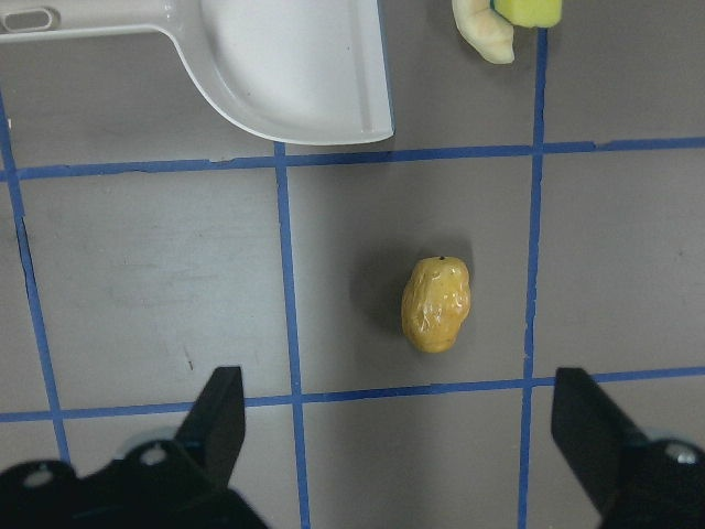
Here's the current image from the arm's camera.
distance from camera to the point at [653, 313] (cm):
51.5
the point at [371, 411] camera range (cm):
51.0
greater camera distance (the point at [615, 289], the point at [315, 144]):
point at [615, 289]
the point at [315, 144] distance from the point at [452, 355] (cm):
24.4
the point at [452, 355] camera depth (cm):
50.8
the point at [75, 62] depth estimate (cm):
45.4
